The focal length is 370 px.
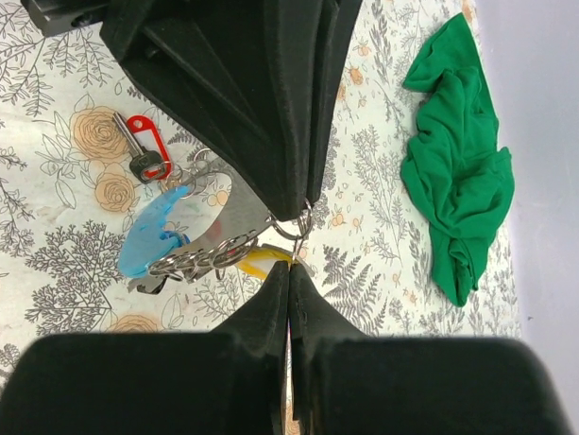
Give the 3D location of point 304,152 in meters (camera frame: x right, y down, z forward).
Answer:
(0.005, -0.020, 0.118)

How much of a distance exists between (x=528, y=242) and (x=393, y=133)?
0.348 meters

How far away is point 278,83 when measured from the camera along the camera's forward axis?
9.4cm

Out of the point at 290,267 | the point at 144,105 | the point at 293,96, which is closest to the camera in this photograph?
the point at 293,96

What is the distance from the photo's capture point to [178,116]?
0.415ft

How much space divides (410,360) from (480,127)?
51.8 cm

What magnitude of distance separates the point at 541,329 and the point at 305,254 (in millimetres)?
506

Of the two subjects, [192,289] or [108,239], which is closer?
[108,239]

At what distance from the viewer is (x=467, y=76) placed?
46.6 centimetres

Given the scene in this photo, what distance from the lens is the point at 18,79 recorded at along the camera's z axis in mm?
229

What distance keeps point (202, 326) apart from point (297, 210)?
189 millimetres

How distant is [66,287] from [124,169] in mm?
87

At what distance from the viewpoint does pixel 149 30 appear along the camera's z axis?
3.93 inches

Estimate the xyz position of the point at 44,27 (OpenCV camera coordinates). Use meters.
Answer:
(-0.064, -0.049, 0.097)

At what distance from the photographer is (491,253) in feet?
1.847

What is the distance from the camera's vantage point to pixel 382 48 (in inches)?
17.44

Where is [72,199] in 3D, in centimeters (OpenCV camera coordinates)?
(-14.2, -1.2, 24.0)

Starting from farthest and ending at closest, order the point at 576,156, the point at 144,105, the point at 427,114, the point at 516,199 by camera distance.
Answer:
the point at 516,199 → the point at 576,156 → the point at 427,114 → the point at 144,105

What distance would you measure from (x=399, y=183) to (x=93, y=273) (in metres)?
0.336

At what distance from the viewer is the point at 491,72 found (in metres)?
0.606

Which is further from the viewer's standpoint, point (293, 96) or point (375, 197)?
point (375, 197)

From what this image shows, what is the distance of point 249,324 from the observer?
84mm

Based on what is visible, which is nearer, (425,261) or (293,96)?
(293,96)
